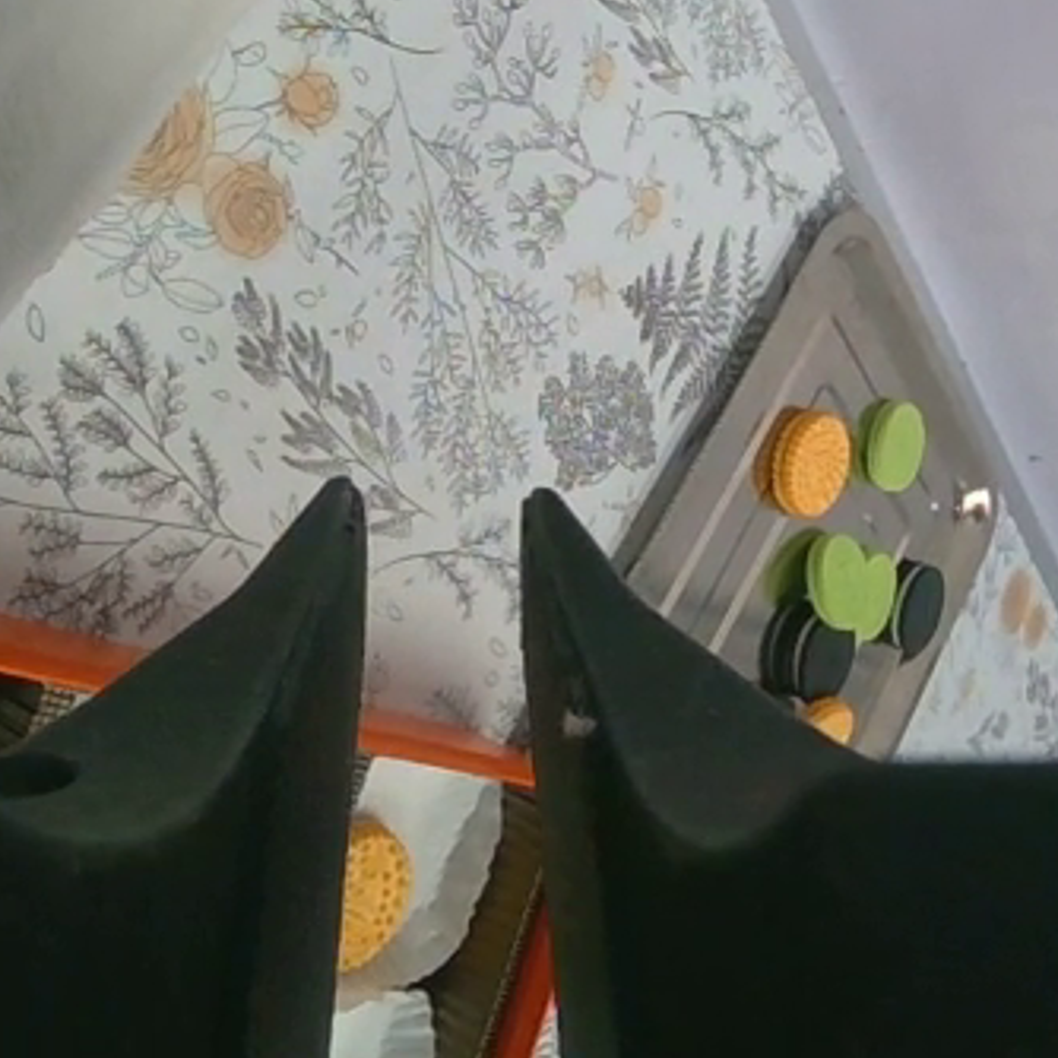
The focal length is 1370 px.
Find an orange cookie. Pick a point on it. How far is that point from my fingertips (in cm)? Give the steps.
Where the fingertips would meet: pixel (446, 503), depth: about 14.9 cm
Orange cookie: pixel (388, 853), depth: about 44.5 cm
Forward = object depth - fingertip depth = 44.5 - 14.9 = 29.6 cm
Right of the fingertips: about -2.3 cm
Down from the fingertips: about 15.2 cm
Straight-line distance = sqrt(forward^2 + right^2 + down^2) = sqrt(29.6^2 + (-2.3)^2 + 15.2^2) = 33.4 cm
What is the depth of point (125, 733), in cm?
8.1
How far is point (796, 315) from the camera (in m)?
0.60
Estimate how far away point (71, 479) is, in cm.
36.8
